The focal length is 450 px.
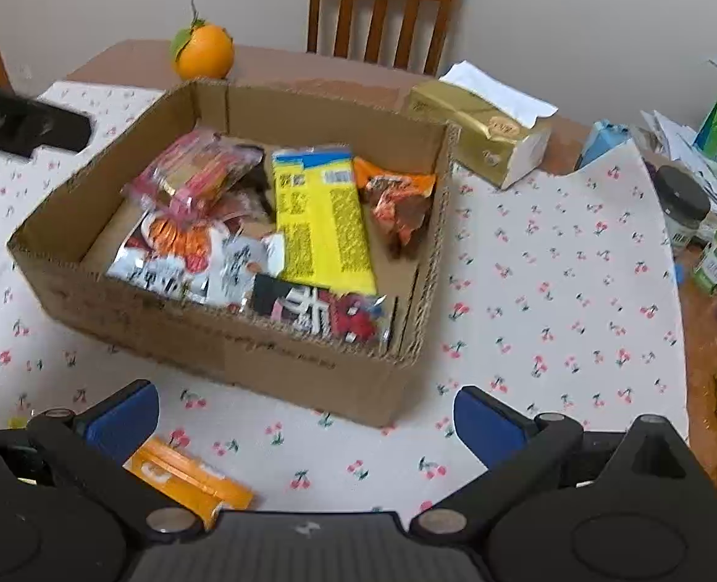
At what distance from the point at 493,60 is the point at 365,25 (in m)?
0.37

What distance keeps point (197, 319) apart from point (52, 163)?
33.0cm

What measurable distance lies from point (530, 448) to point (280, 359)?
16.9cm

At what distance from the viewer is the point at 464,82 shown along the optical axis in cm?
46.8

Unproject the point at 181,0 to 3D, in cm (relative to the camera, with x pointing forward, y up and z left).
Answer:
(115.0, 91.3, 53.0)

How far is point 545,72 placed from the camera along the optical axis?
3.693 feet

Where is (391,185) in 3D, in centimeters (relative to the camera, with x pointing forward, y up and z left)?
(36.8, 8.5, -2.7)

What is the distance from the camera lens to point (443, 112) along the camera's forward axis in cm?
43.7

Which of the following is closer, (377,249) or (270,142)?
(377,249)

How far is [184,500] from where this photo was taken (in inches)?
8.07

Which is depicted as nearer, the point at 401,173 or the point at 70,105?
the point at 401,173

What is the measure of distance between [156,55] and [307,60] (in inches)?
9.07

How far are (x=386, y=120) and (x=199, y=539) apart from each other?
0.38 m

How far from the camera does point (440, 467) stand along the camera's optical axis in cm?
26.2

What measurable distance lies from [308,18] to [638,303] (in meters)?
1.09

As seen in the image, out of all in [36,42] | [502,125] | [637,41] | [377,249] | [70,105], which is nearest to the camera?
[377,249]

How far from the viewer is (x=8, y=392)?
0.24 metres

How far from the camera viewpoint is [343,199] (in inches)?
13.70

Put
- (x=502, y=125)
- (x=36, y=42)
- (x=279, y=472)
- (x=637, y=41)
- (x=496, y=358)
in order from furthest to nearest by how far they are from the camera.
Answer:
(x=36, y=42) > (x=637, y=41) > (x=502, y=125) > (x=496, y=358) > (x=279, y=472)

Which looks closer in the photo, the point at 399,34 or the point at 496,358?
the point at 496,358

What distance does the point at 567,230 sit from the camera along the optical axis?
16.69 inches

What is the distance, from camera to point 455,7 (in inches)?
41.31

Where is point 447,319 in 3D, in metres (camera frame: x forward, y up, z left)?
(0.334, -0.021, -0.065)
